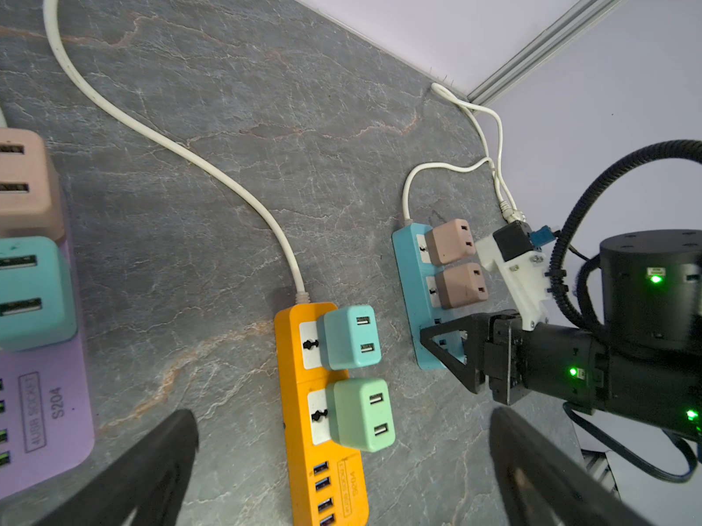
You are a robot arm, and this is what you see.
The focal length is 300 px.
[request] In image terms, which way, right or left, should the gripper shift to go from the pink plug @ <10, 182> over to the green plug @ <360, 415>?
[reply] Right.
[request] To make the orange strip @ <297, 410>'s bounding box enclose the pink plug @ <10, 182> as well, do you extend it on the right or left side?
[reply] Left.
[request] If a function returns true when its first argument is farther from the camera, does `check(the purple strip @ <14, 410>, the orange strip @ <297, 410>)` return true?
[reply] No.
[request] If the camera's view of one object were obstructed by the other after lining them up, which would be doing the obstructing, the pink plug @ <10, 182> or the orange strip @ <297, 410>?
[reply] The pink plug.
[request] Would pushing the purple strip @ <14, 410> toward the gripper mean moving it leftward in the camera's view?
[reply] No.
